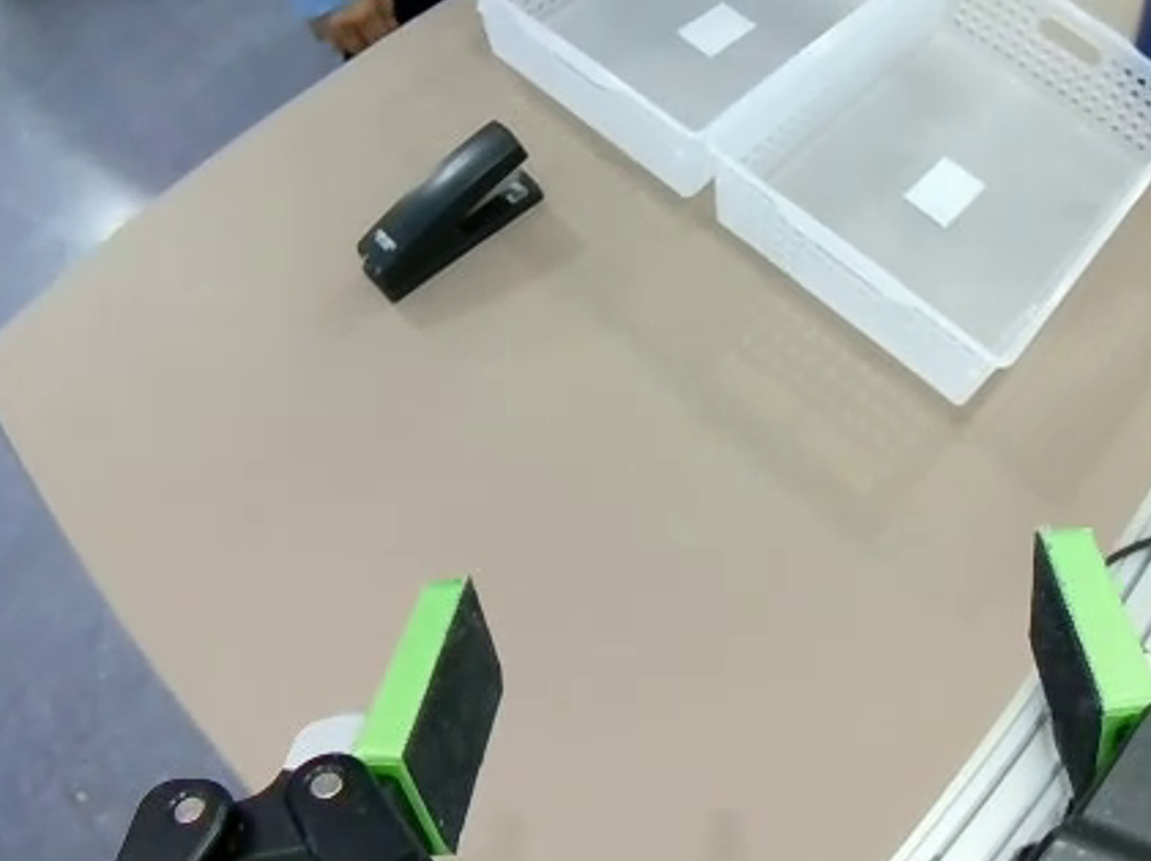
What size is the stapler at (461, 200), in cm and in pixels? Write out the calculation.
Actual size ≈ 11.9 cm
Edge pixels: (364, 274), (526, 152)
Apparent size = sqrt((526 - 364)^2 + (274 - 152)^2) = 203 px
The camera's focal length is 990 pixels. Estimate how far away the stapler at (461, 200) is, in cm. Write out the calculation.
Depth = focal length * actual size / apparent size = 990 * 11.9 / 203 = 58.0 cm
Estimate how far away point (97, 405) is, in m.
0.526
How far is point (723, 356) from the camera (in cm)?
57.4
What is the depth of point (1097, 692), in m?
0.096
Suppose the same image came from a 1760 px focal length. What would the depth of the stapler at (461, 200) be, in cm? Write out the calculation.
Depth = focal length * actual size / apparent size = 1760 * 11.9 / 203 = 103.2 cm
